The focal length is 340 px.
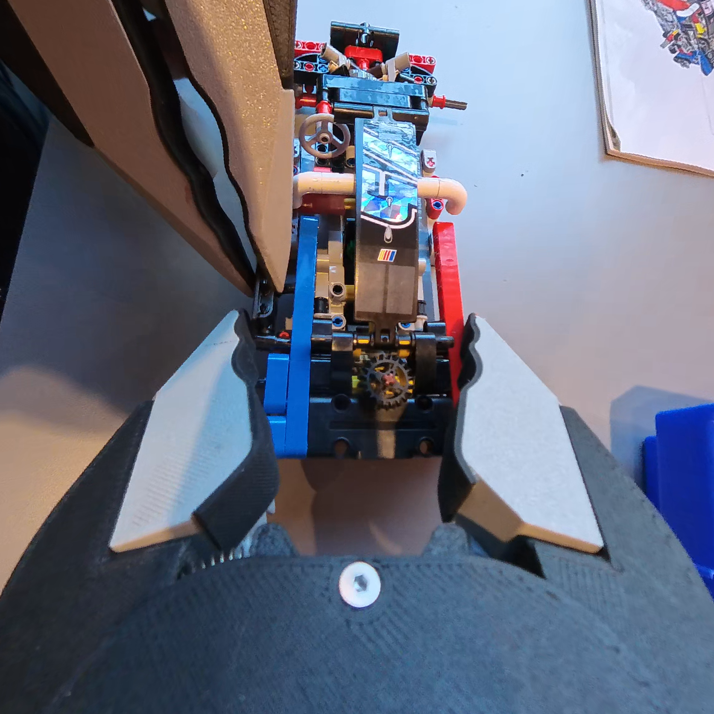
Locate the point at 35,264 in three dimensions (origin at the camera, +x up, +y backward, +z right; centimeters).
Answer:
(4.9, -17.7, -16.6)

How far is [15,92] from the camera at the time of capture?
26.8 centimetres

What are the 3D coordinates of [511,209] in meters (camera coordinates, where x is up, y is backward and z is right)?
(0.095, -0.217, 0.100)

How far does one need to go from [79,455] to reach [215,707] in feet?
0.53

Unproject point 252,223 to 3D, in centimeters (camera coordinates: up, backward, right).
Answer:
(4.5, -11.4, -3.5)

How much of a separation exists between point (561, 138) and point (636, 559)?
276 mm

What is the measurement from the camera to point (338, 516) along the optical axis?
165 mm

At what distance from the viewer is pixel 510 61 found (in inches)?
9.76

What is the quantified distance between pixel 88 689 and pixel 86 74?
0.13 metres

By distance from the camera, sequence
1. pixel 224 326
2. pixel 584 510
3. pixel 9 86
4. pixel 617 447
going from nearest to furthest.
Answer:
pixel 584 510
pixel 224 326
pixel 617 447
pixel 9 86

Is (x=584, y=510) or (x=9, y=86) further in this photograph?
(x=9, y=86)

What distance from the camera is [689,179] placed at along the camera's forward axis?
0.784 ft

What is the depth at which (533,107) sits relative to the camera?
0.787 feet

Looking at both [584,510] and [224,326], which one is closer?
[584,510]

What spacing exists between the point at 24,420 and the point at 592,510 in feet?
0.72

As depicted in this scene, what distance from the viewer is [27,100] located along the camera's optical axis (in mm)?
275

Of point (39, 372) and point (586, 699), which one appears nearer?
point (586, 699)

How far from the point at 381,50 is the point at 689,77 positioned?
0.25 meters

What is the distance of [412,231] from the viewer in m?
0.13

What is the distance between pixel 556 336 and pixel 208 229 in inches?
7.45

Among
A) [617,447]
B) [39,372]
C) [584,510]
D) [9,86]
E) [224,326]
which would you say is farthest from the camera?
[9,86]

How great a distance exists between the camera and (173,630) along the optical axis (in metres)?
0.05

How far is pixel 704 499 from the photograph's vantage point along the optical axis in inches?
5.45
